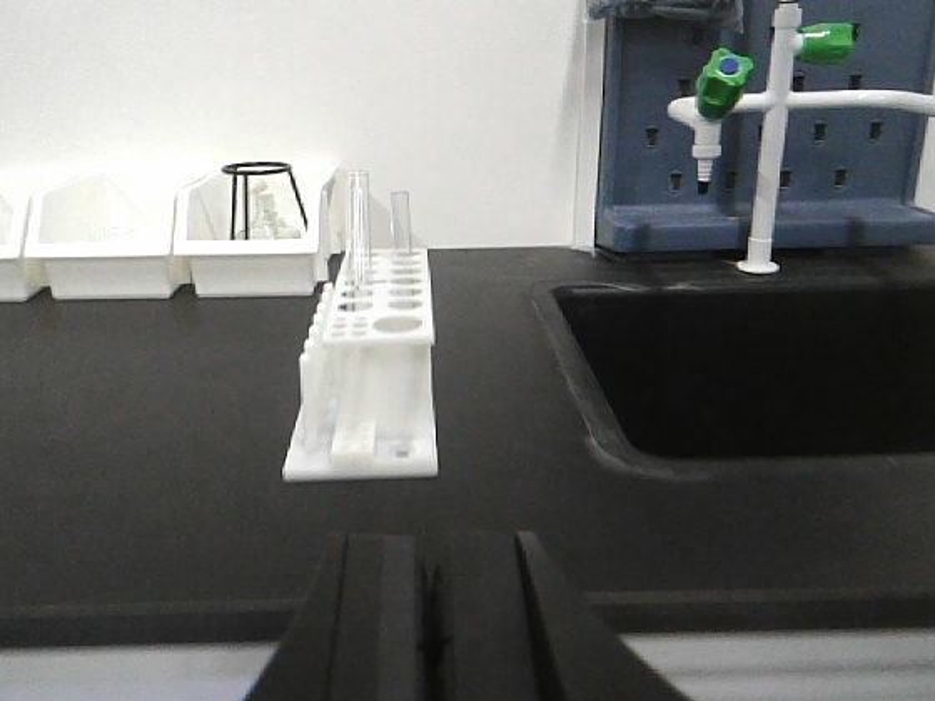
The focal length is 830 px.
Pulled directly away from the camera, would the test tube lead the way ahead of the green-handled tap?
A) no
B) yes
B) yes
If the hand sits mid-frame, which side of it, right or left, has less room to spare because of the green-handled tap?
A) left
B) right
B) right
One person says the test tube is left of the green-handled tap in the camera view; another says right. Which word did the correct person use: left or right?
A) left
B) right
A) left
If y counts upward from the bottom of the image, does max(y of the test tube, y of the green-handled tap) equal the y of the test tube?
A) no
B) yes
A) no
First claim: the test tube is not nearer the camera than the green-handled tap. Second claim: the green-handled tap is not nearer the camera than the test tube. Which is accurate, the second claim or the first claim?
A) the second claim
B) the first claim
B) the first claim
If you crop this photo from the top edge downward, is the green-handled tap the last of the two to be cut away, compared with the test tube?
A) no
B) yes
A) no
